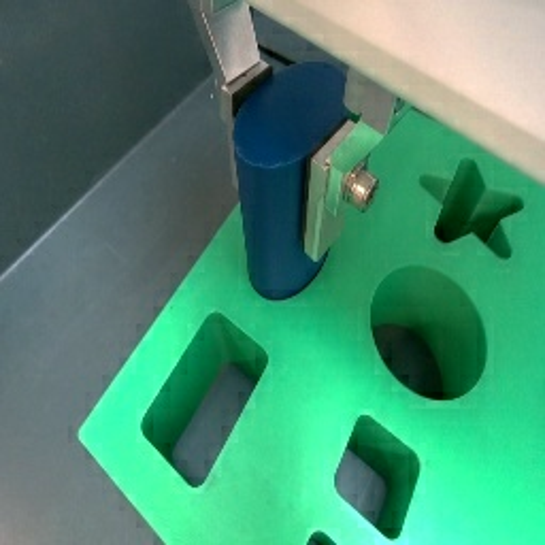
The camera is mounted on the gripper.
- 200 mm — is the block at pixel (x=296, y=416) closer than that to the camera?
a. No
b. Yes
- b
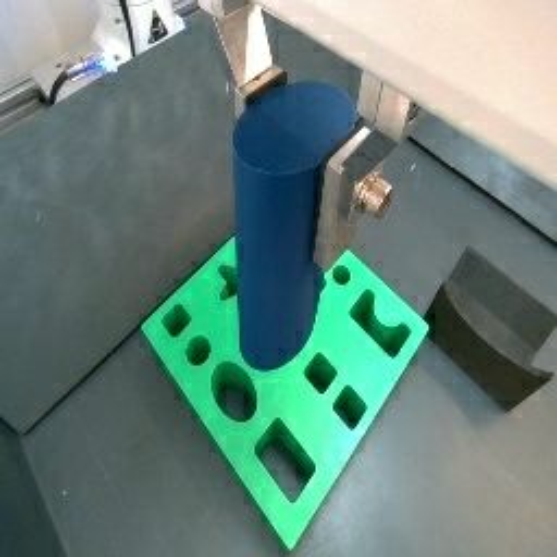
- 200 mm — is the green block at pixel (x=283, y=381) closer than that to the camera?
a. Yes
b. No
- b
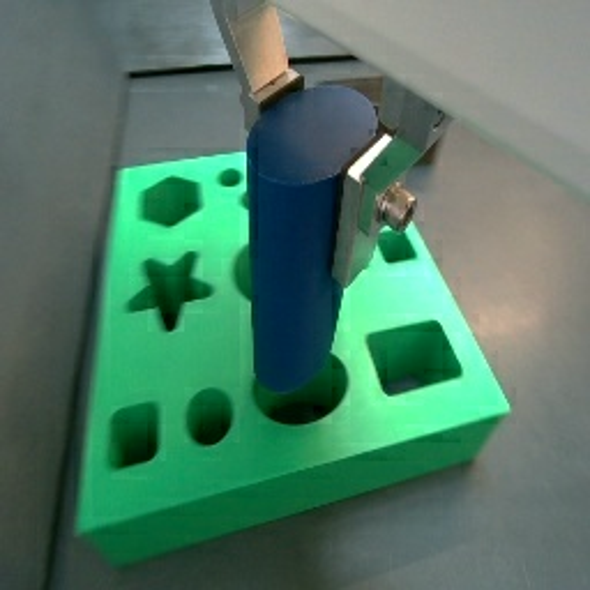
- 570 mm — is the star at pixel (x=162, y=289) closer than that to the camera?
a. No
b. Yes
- b
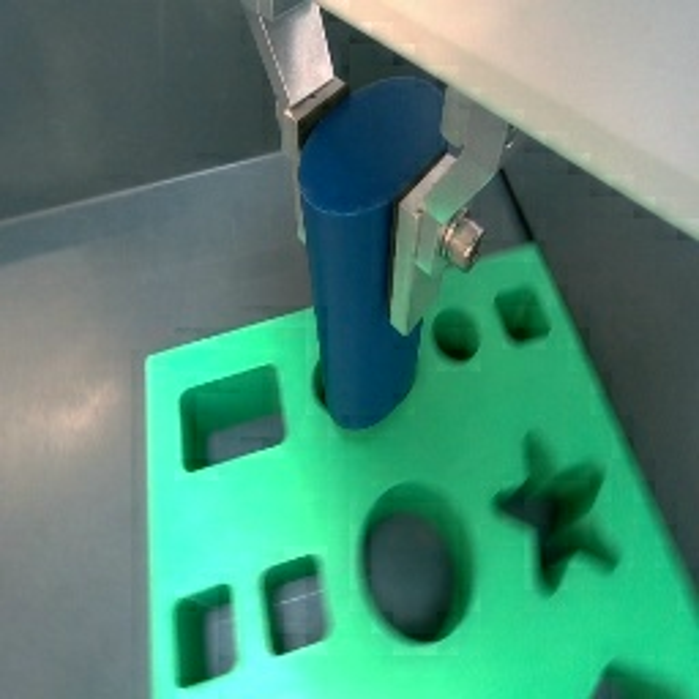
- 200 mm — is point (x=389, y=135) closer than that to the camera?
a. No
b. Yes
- b
